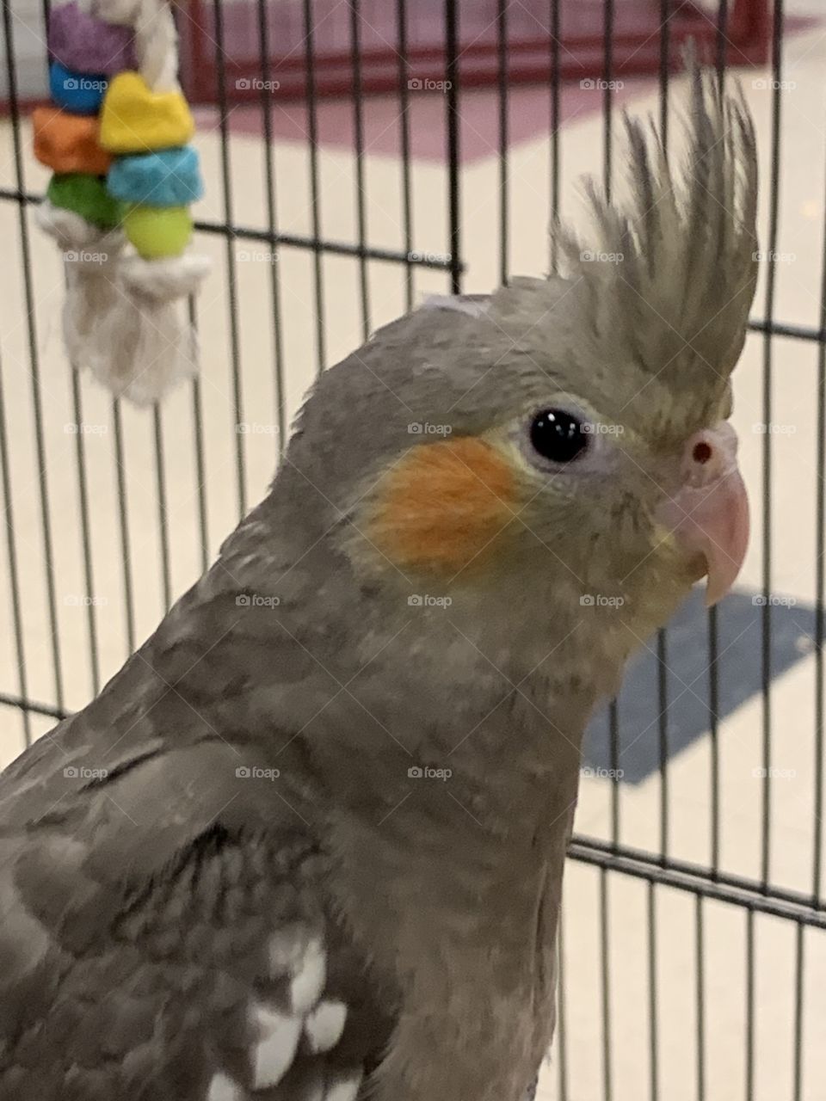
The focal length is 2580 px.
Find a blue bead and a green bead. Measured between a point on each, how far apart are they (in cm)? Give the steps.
Blue bead: pixel (157, 177), depth: about 38.1 cm
Green bead: pixel (86, 199), depth: about 39.2 cm
Difference in the image plane: about 1.2 cm
Depth difference = 39.2 - 38.1 = 1.1 cm
Total distance = sqrt(difference in the image plane^2 + depth difference^2) = sqrt(1.2^2 + 1.1^2) = 1.6 cm
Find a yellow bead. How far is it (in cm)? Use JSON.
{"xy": [144, 117], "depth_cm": 38.0}
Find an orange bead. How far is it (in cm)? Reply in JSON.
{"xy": [69, 142], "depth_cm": 38.8}
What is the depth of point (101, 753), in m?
0.319
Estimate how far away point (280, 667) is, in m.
0.307
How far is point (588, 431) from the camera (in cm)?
29.6
